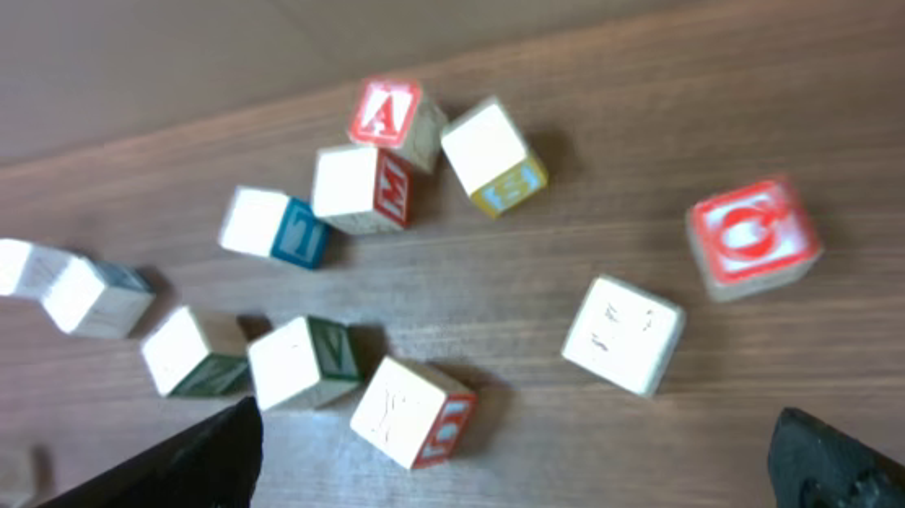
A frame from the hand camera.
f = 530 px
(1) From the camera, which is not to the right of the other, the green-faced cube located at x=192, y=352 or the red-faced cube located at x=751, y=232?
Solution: the green-faced cube
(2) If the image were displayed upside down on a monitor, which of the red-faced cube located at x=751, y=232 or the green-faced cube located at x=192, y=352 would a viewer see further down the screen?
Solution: the red-faced cube
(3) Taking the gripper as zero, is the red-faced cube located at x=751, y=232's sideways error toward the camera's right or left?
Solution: right
